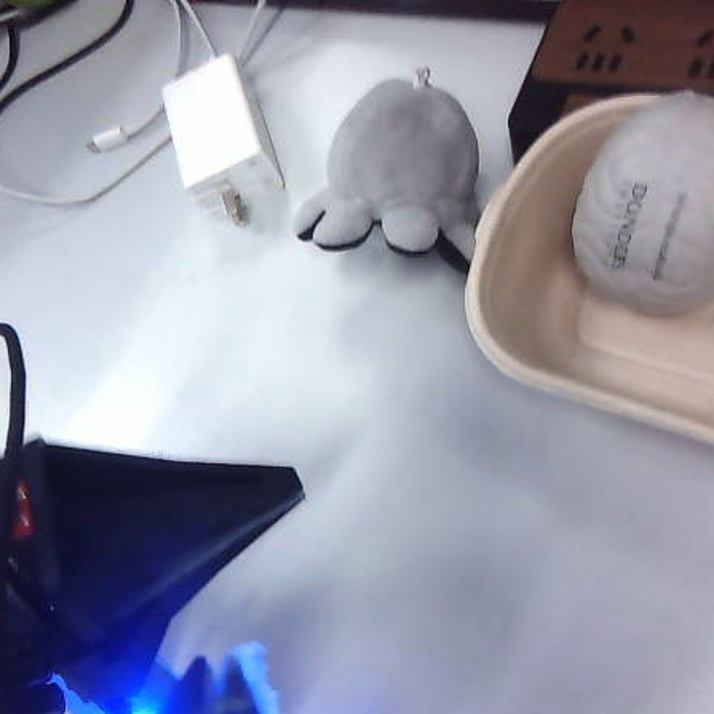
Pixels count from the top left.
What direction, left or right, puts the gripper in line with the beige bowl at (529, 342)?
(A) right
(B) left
(A)
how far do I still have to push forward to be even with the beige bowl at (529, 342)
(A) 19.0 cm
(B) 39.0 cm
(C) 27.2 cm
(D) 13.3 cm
(A)
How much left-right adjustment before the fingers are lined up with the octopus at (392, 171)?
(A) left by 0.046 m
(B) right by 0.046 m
(B)
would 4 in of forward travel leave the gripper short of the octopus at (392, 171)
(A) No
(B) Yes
(B)
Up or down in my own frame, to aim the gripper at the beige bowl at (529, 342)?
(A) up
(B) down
(B)
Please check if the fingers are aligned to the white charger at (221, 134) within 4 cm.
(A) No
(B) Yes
(B)
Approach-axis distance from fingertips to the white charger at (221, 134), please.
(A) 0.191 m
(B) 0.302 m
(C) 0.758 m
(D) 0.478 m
(B)
